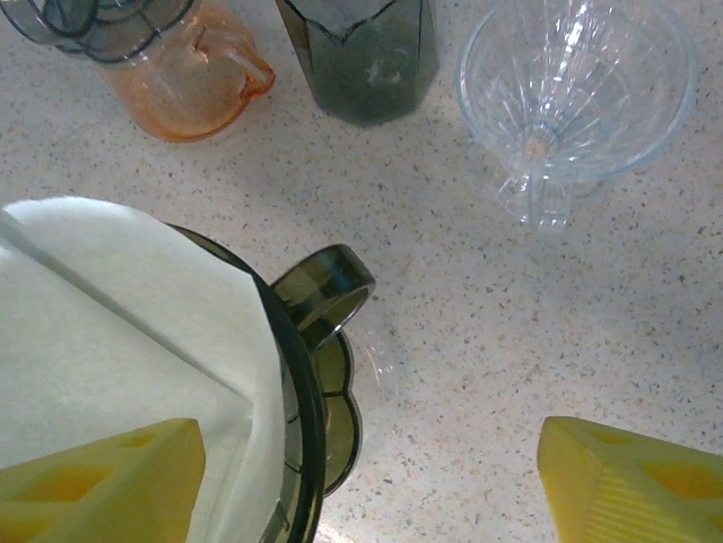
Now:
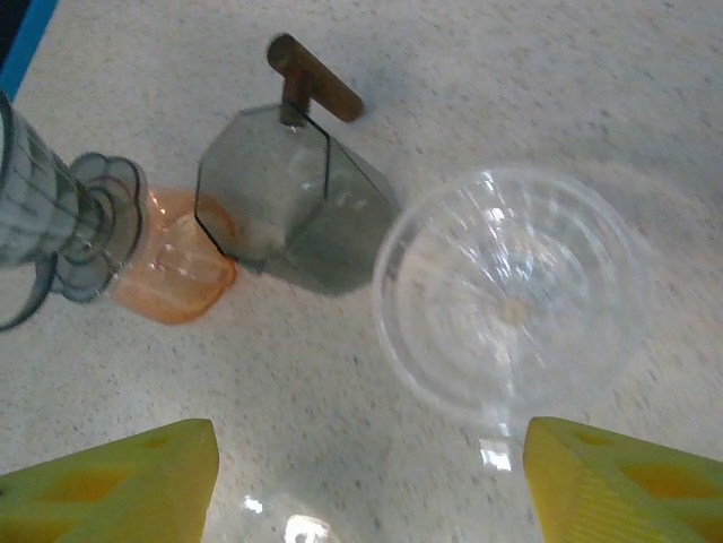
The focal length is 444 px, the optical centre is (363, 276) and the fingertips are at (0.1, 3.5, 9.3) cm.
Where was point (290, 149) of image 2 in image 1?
out of view
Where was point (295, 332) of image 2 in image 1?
[317, 159]
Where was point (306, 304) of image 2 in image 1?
[330, 135]
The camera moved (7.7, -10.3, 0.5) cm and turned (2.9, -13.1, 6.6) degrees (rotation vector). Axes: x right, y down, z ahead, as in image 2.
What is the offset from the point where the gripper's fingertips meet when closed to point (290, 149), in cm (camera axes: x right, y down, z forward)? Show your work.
In image 1: out of view, so can't triangulate
Depth by eye ≈ 21.4 cm
Right of the camera = (x − centre x) × depth ÷ focal length = (290 − 363) × 21.4 ÷ 444 = -3.5 cm
Down from the camera = (y − centre y) × depth ÷ focal length = (149 − 276) × 21.4 ÷ 444 = -6.1 cm
Offset = (right, down, depth) − fingertips = (-3.5, -6.1, 21.4) − (0.1, 3.5, 9.3) = (-3.6, -9.6, 12.1) cm
Between the fingers? no
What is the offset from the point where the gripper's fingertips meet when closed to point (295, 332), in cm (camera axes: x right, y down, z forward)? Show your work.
In image 1: (317, 159)
Lens distortion: small
Without the rotation = (317, 159) rotated by (-2.9, 13.1, -6.6) degrees = (407, 183)
Parallax in y = 183 − 332 = -149 px
Pixels from centre = 183 − 276 = -93 px
Depth = (focal length × move down − pixels from centre × move ahead) ÷ parallax = (444 × (-10.3) − (-93) × 0.5) ÷ (-149) = (-4573.2 − (-46.5)) ÷ (-149) = -4526.7 ÷ (-149) = 30.4 cm
Right of the camera = (x − centre x) × depth ÷ focal length = (295 − 363) × 30.4 ÷ 444 = -4.7 cm
Down from the camera = (y − centre y) × depth ÷ focal length = (332 − 276) × 30.4 ÷ 444 = 3.8 cm
Offset = (right, down, depth) − fingertips = (-4.7, 3.8, 30.4) − (0.1, 3.5, 9.3) = (-4.8, 0.3, 21.1) cm
Between the fingers? no
